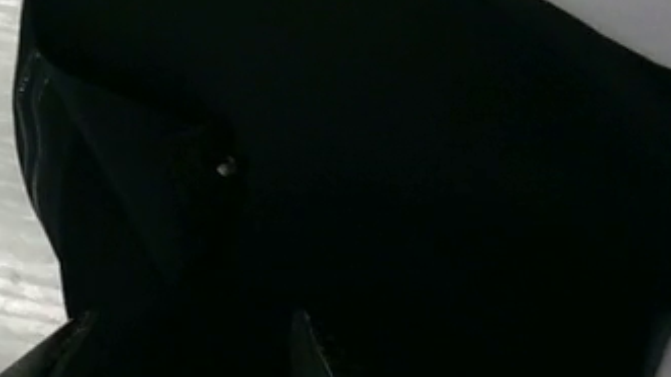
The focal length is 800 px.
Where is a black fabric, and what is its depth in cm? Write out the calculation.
Pixel: (461, 177)
Opposite edges: (23, 47), (664, 345)
Span in pixels = √((664 - 23)² + (345 - 47)²) = 707 px
Actual span ≈ 15.2 cm
Depth = focal length × actual span / span in pixels = 800 × 15.2 / 707 = 17.2 cm
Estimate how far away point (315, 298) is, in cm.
17.4
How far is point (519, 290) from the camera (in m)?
0.168
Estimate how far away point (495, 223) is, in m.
0.165
